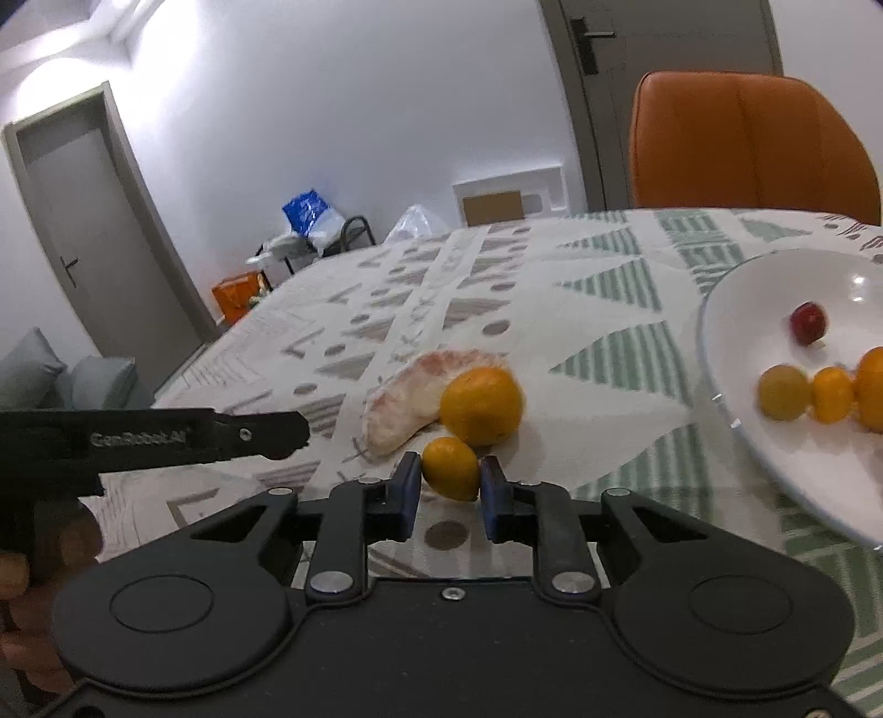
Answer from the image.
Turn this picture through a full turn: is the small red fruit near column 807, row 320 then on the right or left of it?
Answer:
right
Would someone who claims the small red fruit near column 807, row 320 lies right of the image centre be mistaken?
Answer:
no
